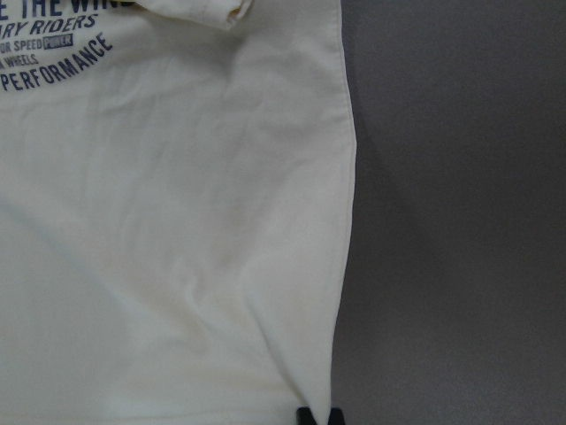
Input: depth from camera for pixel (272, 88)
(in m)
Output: Roughly 0.23 metres
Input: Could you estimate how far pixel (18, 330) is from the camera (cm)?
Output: Roughly 25 centimetres
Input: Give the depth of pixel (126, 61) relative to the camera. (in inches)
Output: Roughly 9 inches
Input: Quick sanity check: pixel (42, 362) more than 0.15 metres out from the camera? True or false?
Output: True
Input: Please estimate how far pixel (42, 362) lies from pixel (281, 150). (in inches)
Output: Roughly 8 inches
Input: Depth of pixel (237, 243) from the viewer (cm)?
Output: Roughly 23 centimetres
